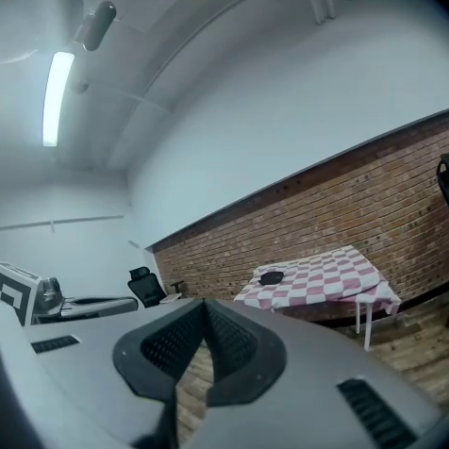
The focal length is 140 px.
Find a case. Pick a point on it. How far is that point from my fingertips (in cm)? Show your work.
Where the fingertips would meet: at (199, 297), depth ≈ 10.7 cm
Case: at (272, 277), depth ≈ 86.2 cm
Forward = object depth - fingertip depth = 86.2 - 10.7 = 75.5 cm
Right of the fingertips ≈ 42.4 cm
Down from the fingertips ≈ 25.9 cm
Total distance = √(forward² + right² + down²) = √(75.5² + 42.4² + 25.9²) = 90.4 cm
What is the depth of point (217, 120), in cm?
127.2
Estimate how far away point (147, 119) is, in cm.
175.0
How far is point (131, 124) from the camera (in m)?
1.75
